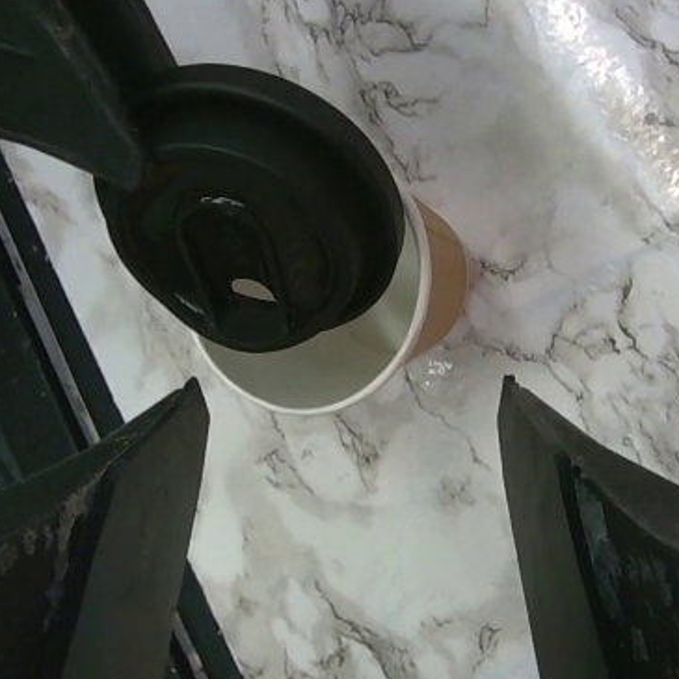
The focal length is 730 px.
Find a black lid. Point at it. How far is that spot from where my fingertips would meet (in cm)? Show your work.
Where the fingertips would meet: at (350, 405), depth ≈ 14.9 cm
Black lid: at (266, 192), depth ≈ 17.6 cm
Forward = object depth - fingertip depth = 17.6 - 14.9 = 2.7 cm
Right of the fingertips ≈ -2.1 cm
Down from the fingertips ≈ -4.8 cm
Total distance = √(forward² + right² + down²) = √(2.7² + (-2.1)² + (-4.8)²) = 5.9 cm
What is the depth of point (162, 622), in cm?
11.9
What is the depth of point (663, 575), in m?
0.07
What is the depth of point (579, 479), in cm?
9.5
